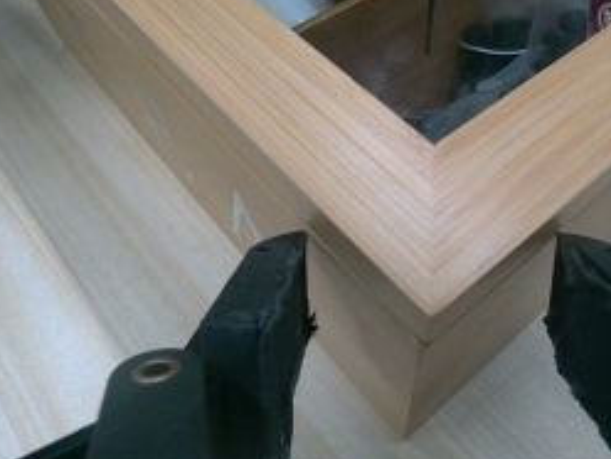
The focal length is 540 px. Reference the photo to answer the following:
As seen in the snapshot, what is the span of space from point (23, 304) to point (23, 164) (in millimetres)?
62

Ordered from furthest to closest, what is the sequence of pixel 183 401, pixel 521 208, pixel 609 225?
pixel 609 225 → pixel 521 208 → pixel 183 401

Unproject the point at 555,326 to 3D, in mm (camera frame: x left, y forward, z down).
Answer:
(-43, 86, 17)

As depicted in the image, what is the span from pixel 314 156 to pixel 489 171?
3.1cm

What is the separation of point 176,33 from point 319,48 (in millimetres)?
50

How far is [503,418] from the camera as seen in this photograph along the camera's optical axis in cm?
14.8

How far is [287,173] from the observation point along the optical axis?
0.094m

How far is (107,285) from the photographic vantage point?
0.617 ft

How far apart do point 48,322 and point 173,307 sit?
0.130 ft

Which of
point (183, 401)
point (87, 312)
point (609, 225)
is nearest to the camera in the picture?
point (183, 401)

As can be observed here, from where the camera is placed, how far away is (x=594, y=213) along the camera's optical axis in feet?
0.324

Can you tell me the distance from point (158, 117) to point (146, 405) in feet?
0.391

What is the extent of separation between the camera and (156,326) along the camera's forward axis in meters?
0.177

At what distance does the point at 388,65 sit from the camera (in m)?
0.162

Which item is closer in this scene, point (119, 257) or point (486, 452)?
point (486, 452)

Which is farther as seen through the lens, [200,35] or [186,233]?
[186,233]

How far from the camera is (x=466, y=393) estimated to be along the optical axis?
15.3cm

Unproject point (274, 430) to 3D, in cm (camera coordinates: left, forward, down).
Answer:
(0.4, 7.5, 2.8)

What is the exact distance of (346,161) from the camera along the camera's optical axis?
94mm

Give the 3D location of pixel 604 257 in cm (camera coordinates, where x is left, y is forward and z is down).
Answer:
(-4.8, 7.9, 0.4)

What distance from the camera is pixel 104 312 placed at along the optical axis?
0.183 metres

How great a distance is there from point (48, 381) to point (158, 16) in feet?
0.388

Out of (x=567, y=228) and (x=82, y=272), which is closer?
(x=567, y=228)
